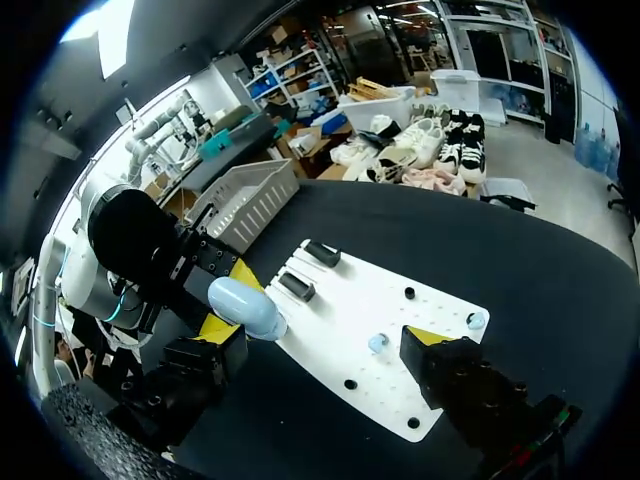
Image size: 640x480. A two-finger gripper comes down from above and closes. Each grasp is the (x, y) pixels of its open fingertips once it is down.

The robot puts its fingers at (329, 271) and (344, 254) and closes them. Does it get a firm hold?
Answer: Yes

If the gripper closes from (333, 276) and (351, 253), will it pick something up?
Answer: Yes

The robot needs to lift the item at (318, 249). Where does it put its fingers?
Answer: [[317, 269], [336, 247]]

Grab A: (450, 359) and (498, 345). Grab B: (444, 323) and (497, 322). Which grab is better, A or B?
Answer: B

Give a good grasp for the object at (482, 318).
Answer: [[456, 330], [485, 326]]

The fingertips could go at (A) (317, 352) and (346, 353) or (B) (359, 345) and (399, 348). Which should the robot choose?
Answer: B

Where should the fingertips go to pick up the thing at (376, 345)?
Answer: [[363, 344], [395, 343]]

